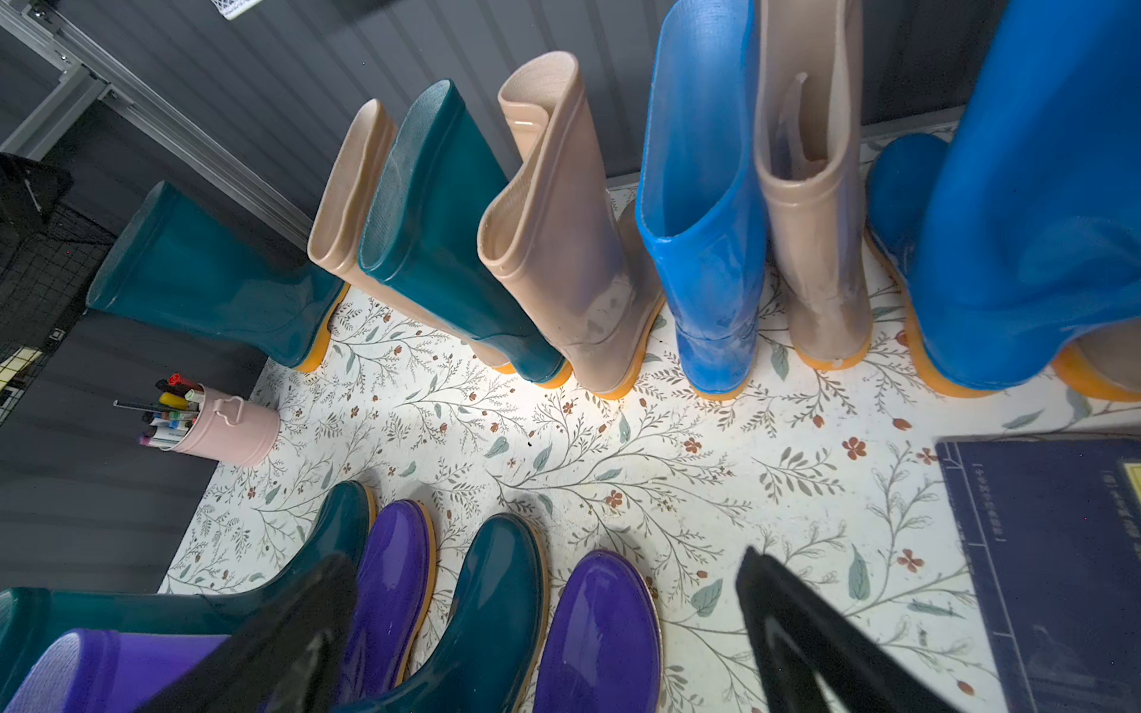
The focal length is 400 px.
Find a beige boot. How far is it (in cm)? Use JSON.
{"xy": [572, 263], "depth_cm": 26.7}
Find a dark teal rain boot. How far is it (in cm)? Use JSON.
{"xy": [184, 278], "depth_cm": 51.0}
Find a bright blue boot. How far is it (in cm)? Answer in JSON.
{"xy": [1004, 216], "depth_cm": 23.4}
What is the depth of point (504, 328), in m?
0.36
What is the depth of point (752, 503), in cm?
34.8
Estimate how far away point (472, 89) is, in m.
0.53
